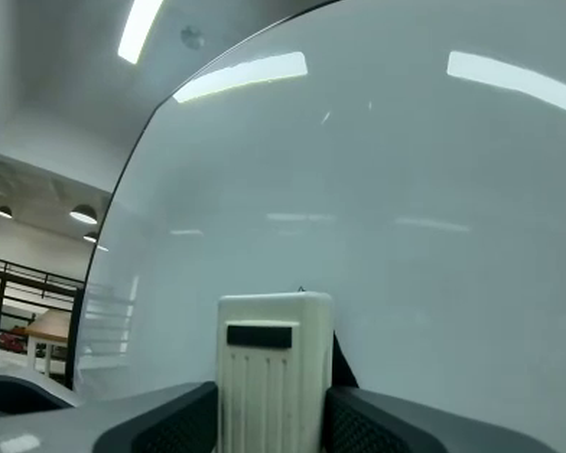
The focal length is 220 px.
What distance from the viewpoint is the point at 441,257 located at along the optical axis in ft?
0.37

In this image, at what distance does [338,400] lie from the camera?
2.57 inches

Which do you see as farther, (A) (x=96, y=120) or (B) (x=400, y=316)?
(A) (x=96, y=120)

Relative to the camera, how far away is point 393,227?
5.29 inches

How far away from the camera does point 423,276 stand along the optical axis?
4.45 inches

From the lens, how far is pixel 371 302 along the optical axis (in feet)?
0.40

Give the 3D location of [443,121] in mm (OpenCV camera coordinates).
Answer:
(122, -86, 147)

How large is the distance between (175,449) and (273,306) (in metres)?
0.07

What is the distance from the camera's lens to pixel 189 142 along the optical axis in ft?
1.16

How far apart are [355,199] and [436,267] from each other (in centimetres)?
7.1

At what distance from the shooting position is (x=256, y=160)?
0.762ft

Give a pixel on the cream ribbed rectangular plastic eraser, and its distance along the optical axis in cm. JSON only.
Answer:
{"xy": [273, 377], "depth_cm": 7.4}

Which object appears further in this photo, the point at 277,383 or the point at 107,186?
the point at 107,186

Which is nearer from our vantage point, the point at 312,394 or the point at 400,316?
the point at 312,394

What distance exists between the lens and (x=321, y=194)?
17.3 cm

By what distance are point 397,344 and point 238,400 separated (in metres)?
0.09

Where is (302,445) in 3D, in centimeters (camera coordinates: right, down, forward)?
(0.9, 8.7, 6.0)

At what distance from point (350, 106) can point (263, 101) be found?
0.427ft
